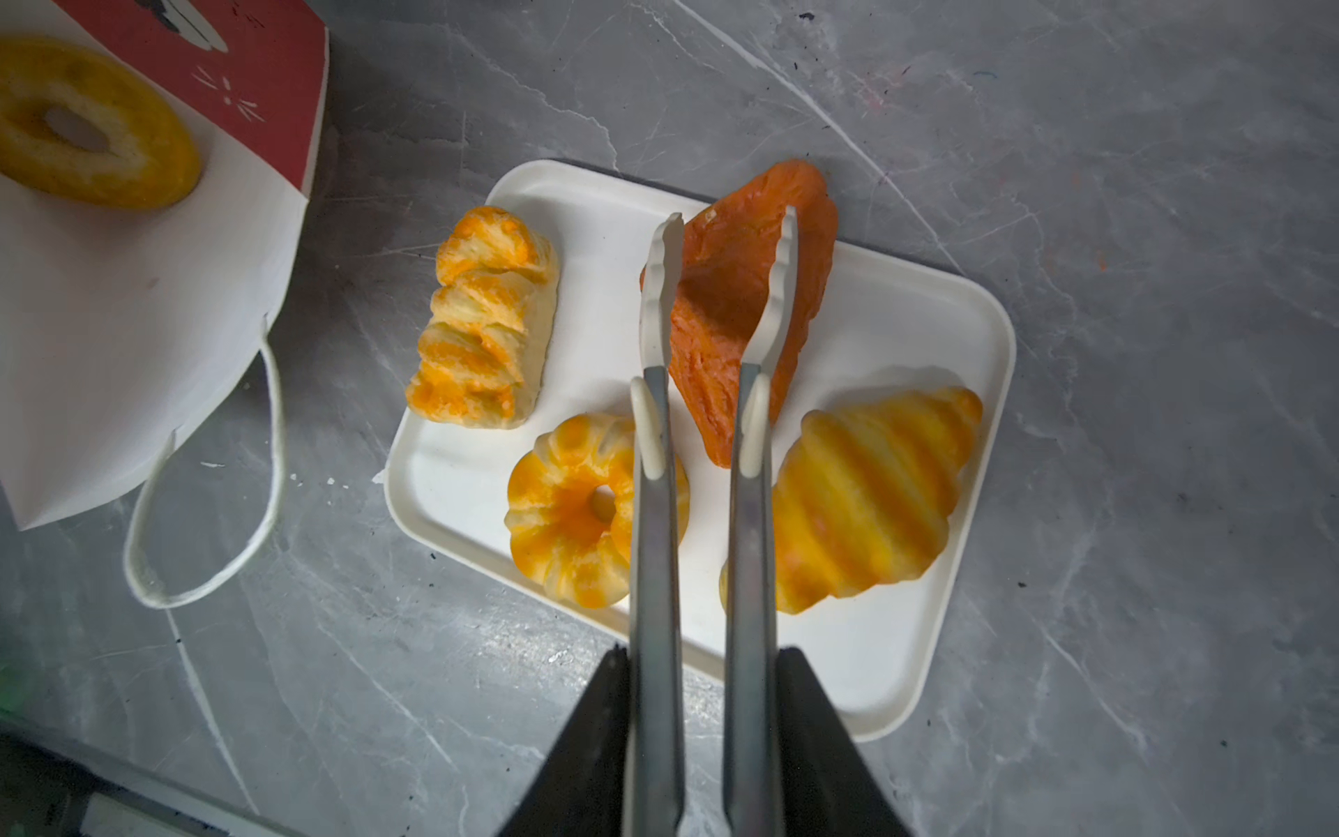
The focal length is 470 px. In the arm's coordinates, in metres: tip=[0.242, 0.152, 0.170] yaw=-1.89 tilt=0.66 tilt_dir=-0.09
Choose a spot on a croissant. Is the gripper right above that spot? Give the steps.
Croissant: at (867, 480)
Going straight down, the gripper lands at: (695, 671)
Error right in the picture ≈ 0.054 m
Error up in the picture ≈ 0.037 m
Picture right, in the arm's axes = (cos(yaw), sin(yaw)) = (cos(-1.89), sin(-1.89)) = (-0.314, -0.949)
Picture up, in the arm's axes = (-sin(yaw), cos(yaw)) = (0.949, -0.314)
Move = error right × picture right + error up × picture up = 0.054 × (-0.314, -0.949) + 0.037 × (0.949, -0.314) = (0.018, -0.063) m
Goal = tip + move = (0.242, 0.152) + (0.018, -0.063) = (0.260, 0.089) m
Length of the move = √(0.018² + (-0.063)²) = 0.066 m
Lined up (within 0.02 m)? 0.066 ≥ 0.02, so no
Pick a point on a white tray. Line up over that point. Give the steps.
White tray: at (909, 323)
Going straight down, the gripper lands at: (695, 671)
Error right in the picture ≈ 0.087 m
Error up in the picture ≈ 0.115 m
Picture right, in the arm's axes = (cos(yaw), sin(yaw)) = (cos(-1.89), sin(-1.89)) = (-0.314, -0.949)
Picture up, in the arm's axes = (-sin(yaw), cos(yaw)) = (0.949, -0.314)
Move = error right × picture right + error up × picture up = 0.087 × (-0.314, -0.949) + 0.115 × (0.949, -0.314) = (0.082, -0.119) m
Goal = tip + move = (0.242, 0.152) + (0.082, -0.119) = (0.324, 0.033) m
Length of the move = √(0.082² + (-0.119)²) = 0.145 m
Lined up before moving (within 0.02 m)? 0.145 ≥ 0.02, so no
